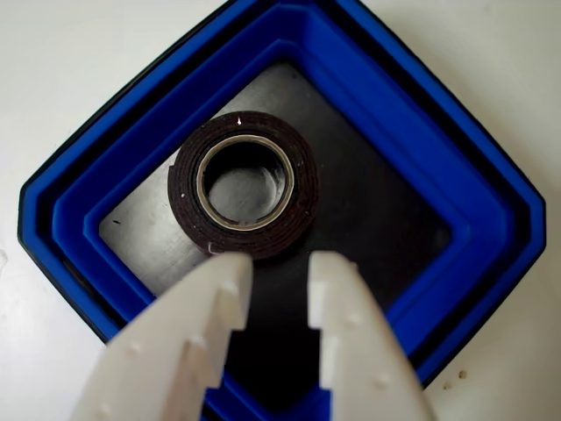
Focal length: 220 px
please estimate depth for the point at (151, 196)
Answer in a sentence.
The z-distance from the camera to the point at (151, 196) is 0.157 m.
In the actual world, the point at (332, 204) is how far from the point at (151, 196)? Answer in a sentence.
The segment joining the point at (332, 204) and the point at (151, 196) has a length of 0.134 m.
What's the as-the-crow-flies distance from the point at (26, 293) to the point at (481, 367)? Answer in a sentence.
The estimated distance from the point at (481, 367) to the point at (26, 293) is 0.344 m.
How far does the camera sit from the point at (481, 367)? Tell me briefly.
The depth at the point at (481, 367) is 0.162 m.
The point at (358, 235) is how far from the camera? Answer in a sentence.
Along the camera's viewing axis, the point at (358, 235) is 0.163 m out.
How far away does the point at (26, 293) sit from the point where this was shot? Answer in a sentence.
In camera coordinates, the point at (26, 293) has a depth of 0.153 m.
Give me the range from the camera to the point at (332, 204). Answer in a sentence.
The camera is separated from the point at (332, 204) by 0.162 m.
